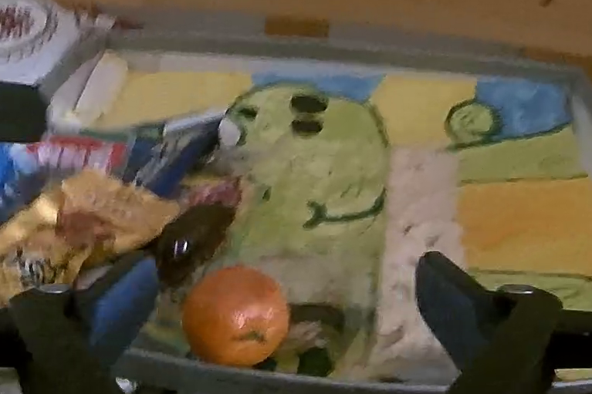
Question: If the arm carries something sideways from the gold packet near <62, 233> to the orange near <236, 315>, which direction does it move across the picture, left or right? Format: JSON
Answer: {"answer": "right"}

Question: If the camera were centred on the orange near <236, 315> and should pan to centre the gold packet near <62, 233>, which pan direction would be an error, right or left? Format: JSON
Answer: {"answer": "right"}

